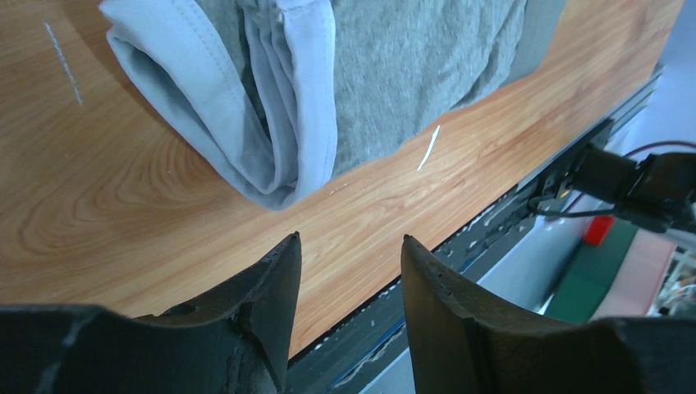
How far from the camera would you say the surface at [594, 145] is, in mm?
477 millimetres.
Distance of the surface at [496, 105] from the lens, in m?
0.279 metres.
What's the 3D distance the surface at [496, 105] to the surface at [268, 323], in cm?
25.6 centimetres.
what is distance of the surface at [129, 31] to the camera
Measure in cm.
8.9 centimetres.
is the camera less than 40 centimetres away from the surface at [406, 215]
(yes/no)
Yes.
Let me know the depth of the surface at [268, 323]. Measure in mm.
87 millimetres.
